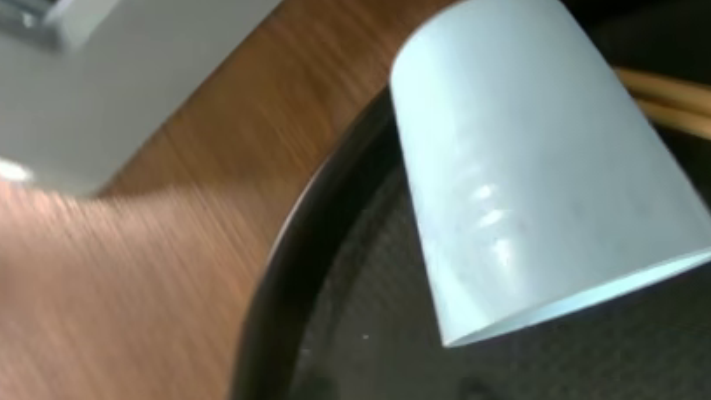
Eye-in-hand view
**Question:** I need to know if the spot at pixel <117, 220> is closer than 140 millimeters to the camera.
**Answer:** No.

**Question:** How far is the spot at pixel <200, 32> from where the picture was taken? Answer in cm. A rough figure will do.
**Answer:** About 23 centimeters from the camera.

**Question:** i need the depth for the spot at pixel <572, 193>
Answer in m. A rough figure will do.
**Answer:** Roughly 0.12 meters.

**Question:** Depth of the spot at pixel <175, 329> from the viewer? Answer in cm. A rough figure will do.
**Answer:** It's about 25 centimeters away.

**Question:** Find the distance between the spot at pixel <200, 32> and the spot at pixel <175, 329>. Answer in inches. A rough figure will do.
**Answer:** About 5 inches, straight-line.

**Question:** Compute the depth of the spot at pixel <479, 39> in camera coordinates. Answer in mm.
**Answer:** The camera is 141 millimeters from the spot at pixel <479, 39>.

